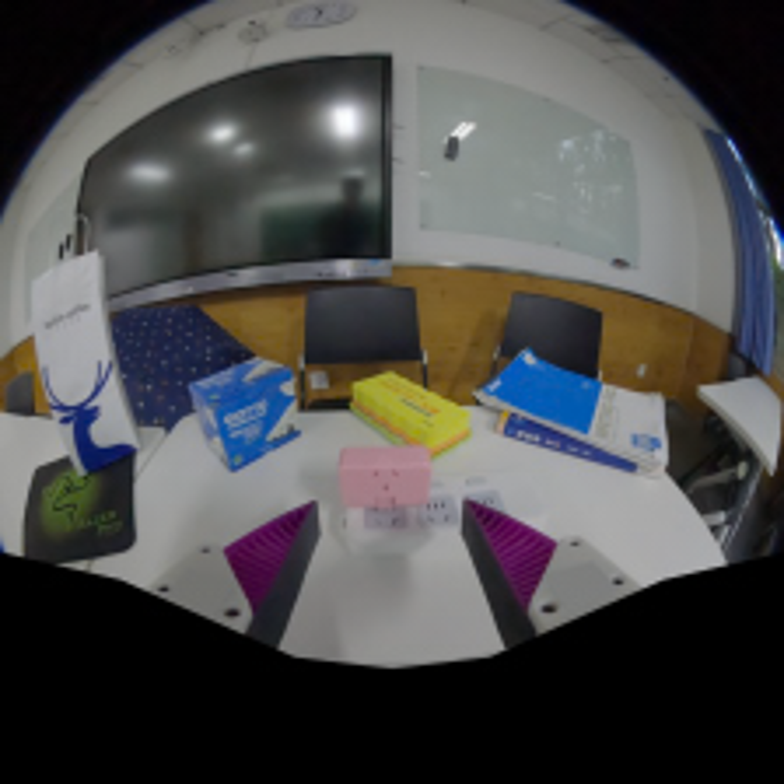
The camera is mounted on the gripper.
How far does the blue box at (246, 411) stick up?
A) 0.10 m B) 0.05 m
A)
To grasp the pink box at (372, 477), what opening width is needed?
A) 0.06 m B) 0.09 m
A)
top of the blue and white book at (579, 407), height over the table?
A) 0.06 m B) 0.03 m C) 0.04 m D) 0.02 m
C)
